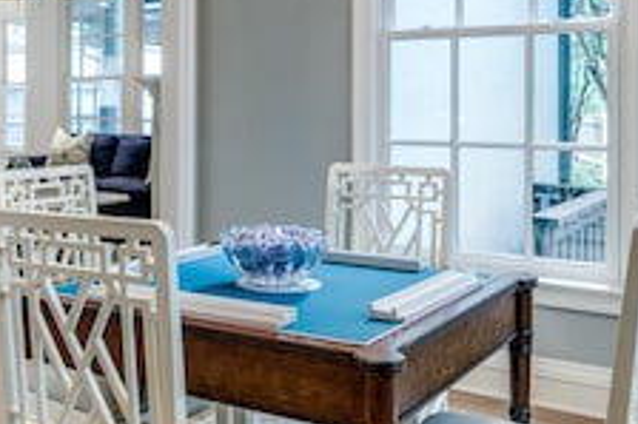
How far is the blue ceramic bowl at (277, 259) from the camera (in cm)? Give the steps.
Edge pixels: (219, 245), (324, 245)
Physical span ≈ 23.3 cm
Apparent span = 324 - 219 = 105 px
Focal length ≈ 870 px
Depth = focal length · physical span / apparent span = 870 · 23.3 / 105 = 193.1 cm
